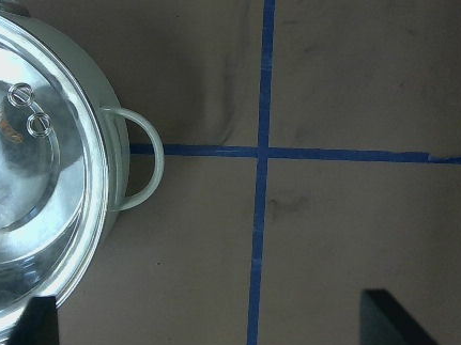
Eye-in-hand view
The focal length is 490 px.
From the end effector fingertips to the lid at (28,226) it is 251 millimeters.
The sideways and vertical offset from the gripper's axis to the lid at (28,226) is 120 millimeters left and 44 millimeters down.
